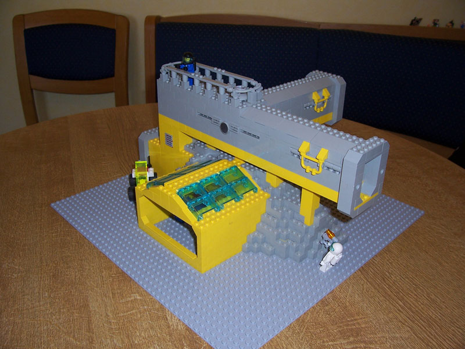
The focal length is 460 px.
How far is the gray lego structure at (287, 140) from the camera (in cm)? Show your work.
Edge pixels: (162, 65), (384, 177)
True size ≈ 33.7 cm
Size in pixels = √((384 - 162)² + (177 - 65)²) = 249 px
Depth = focal length × true size / size in pixels = 460 × 33.7 / 249 = 62.3 cm
